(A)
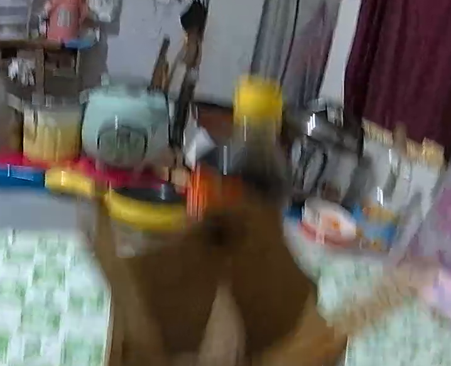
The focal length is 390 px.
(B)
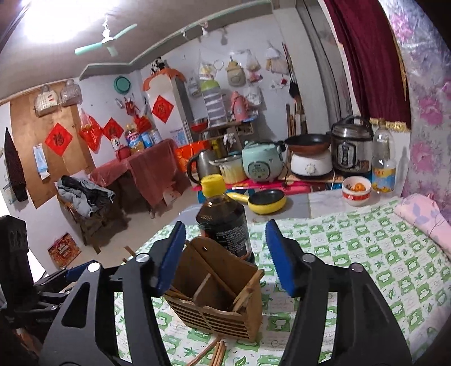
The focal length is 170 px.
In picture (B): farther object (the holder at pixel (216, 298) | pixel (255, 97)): pixel (255, 97)
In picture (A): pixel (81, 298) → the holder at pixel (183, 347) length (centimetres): 21
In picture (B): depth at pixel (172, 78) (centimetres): 212
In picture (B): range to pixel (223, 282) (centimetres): 24
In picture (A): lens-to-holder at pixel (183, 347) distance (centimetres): 25
